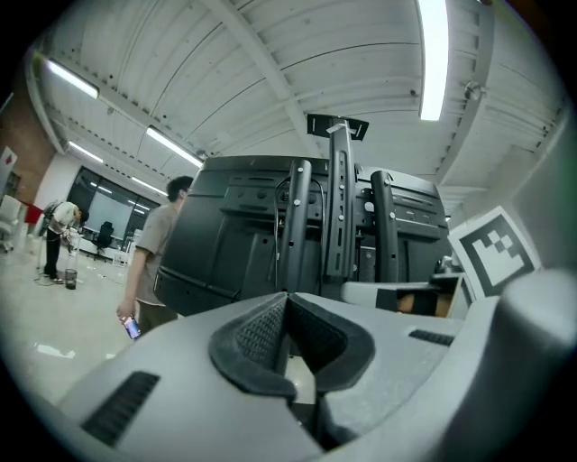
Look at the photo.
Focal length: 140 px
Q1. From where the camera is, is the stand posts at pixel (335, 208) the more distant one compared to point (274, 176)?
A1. No

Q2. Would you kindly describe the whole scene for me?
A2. This is a wide, fisheye view of a large indoor room with a pale ceiling, bright strip lights and a shiny floor. The back of a large dark screen on a stand fills the middle, with a black-and-white square marker to its right. On the left, one person stands partly behind the screen holding something, while another bends over farther back.

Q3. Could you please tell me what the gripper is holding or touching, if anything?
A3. The gripper doesn't appear to be holding anything.

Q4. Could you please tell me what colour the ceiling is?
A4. White or pale grey

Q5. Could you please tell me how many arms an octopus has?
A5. An octopus has eight arms.

